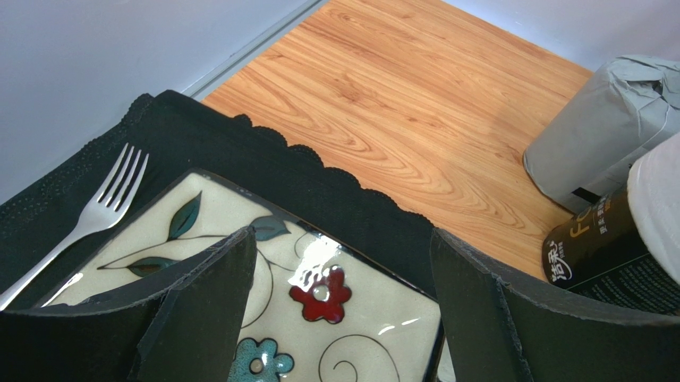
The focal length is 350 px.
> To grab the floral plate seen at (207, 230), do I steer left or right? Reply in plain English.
To line up with the floral plate seen at (207, 230), the gripper must shift left.
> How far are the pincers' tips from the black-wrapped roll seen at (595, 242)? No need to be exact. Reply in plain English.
The Euclidean distance from the gripper fingertips to the black-wrapped roll seen at (595, 242) is 20 cm.
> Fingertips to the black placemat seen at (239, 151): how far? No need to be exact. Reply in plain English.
The black placemat seen at (239, 151) lies roughly 17 cm from the fingertips.
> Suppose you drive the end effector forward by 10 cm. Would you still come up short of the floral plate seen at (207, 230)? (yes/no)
no
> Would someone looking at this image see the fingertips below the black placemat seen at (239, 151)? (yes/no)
Yes.
